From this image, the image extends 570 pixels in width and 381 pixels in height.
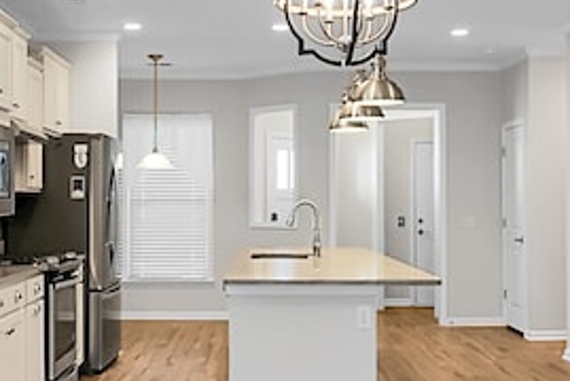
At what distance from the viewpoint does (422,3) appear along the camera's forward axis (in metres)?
7.08

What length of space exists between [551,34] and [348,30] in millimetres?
5274

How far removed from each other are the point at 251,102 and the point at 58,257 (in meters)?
4.24

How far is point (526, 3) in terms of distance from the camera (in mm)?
7040

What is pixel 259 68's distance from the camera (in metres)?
10.4

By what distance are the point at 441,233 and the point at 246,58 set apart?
108 inches

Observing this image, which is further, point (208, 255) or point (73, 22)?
point (208, 255)

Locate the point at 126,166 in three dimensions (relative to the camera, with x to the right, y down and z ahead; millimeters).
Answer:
(-1817, -283, 11015)

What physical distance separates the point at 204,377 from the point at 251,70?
166 inches

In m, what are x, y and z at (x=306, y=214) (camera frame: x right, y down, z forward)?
(0.23, 0.26, 10.46)

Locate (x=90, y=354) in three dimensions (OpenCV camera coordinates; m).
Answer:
(-1.50, 1.26, 7.48)

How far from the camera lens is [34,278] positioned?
6000 mm

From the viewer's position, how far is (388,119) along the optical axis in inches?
482

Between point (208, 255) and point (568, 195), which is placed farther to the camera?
point (208, 255)

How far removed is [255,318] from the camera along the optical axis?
5.08m

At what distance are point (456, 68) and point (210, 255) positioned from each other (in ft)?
11.2

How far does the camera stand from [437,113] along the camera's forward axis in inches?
403

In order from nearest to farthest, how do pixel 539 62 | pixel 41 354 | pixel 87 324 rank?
pixel 41 354, pixel 87 324, pixel 539 62

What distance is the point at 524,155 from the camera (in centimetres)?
922

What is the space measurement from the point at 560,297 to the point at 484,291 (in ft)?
3.56

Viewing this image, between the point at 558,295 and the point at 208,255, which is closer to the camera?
the point at 558,295

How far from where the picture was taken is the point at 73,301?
6.88m

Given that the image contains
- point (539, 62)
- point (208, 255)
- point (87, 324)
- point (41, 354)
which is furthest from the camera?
point (208, 255)
